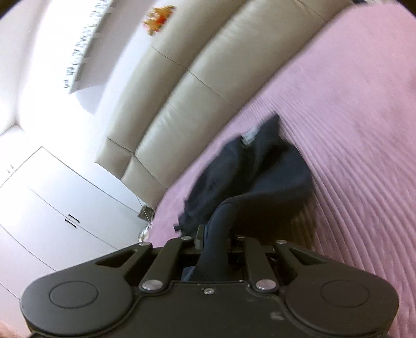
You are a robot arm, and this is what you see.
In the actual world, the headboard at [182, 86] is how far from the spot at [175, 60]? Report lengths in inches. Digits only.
5.7

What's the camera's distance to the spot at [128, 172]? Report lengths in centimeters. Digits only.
123.3

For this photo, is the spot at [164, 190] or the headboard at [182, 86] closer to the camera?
headboard at [182, 86]

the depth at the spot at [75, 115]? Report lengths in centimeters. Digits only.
124.8

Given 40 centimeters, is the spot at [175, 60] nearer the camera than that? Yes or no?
No

